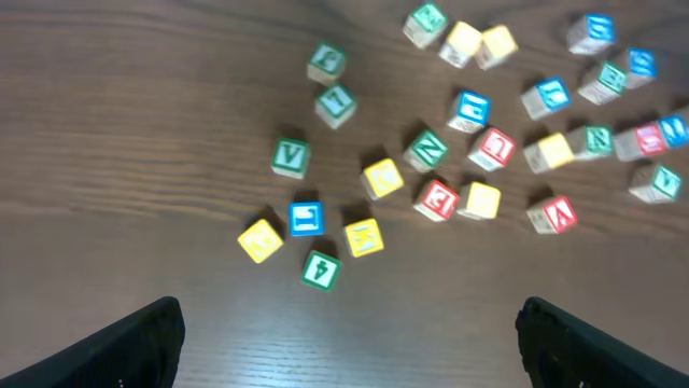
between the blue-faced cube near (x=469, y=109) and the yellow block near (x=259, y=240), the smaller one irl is the yellow block.
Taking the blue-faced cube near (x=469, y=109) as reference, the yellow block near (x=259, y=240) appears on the left side in the photo.
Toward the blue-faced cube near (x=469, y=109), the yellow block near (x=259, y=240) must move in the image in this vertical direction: up.
